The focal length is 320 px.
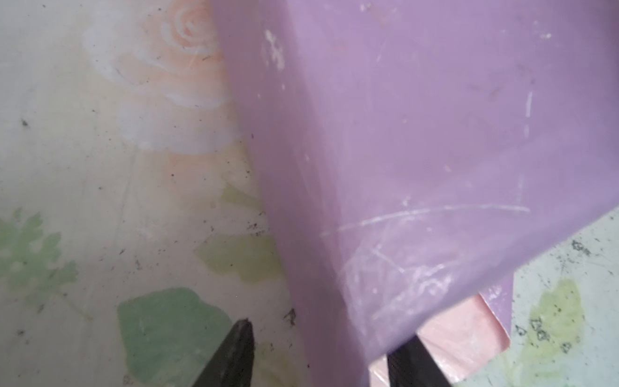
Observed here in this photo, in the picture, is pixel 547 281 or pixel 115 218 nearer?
pixel 115 218

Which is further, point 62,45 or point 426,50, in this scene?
point 62,45

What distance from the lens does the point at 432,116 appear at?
74mm

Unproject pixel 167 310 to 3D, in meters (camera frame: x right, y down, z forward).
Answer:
(-0.052, 0.040, 0.125)

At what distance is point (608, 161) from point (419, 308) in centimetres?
7.4

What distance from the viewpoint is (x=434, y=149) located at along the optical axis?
73mm

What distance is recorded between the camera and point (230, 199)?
137mm

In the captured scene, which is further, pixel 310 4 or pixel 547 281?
pixel 547 281

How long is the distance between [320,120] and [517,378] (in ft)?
0.529

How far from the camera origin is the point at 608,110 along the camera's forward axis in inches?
3.61

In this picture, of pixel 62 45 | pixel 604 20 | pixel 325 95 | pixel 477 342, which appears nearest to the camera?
pixel 325 95

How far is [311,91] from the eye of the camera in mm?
68

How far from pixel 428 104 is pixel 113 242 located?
0.120 m

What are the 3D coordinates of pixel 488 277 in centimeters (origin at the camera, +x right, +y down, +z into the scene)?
(4.2, 1.8, 7.4)

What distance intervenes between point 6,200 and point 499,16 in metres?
0.176

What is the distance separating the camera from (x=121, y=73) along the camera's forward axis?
13.6cm

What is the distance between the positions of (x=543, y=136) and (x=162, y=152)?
13.5 centimetres

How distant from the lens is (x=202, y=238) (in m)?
0.132

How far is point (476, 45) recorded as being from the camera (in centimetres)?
8.3

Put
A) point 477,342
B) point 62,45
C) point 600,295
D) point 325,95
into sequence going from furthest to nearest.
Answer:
point 600,295
point 477,342
point 62,45
point 325,95

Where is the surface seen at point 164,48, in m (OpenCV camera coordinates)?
(-0.066, -0.062, 0.142)

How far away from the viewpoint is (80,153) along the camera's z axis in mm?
127

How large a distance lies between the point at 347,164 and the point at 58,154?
0.120m
